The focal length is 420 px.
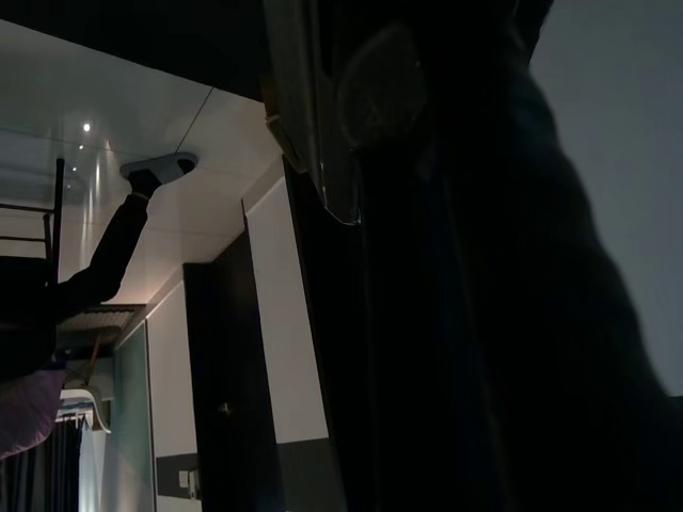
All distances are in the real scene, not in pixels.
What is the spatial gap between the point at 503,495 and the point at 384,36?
0.256 feet

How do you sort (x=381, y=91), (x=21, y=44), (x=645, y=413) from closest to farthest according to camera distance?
(x=645, y=413)
(x=381, y=91)
(x=21, y=44)

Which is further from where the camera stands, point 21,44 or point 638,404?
point 21,44

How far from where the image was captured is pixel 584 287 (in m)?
0.060

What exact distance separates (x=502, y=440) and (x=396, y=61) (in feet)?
0.219

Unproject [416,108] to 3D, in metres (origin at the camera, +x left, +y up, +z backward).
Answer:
(-0.014, 0.030, -0.081)

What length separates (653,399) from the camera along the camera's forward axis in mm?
58

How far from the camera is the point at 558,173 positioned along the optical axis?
66 millimetres

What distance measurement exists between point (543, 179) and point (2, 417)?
1517 mm

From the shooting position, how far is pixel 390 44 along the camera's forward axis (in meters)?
0.077

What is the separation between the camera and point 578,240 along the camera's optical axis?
0.205 ft

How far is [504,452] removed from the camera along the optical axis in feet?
0.199

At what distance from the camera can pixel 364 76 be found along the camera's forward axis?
0.082 meters

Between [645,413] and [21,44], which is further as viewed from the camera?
[21,44]

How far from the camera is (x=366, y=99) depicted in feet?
0.277

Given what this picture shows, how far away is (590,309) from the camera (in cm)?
6.0

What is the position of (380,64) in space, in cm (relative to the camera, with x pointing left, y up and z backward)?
(-0.7, 3.8, -8.0)

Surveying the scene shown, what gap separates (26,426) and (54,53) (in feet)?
3.322

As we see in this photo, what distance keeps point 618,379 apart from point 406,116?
0.057 m

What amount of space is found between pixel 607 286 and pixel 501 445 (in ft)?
0.091

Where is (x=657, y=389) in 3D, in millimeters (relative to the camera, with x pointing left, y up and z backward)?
(-44, -18, -59)

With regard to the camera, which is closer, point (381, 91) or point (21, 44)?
point (381, 91)

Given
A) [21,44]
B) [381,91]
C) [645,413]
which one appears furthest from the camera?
[21,44]
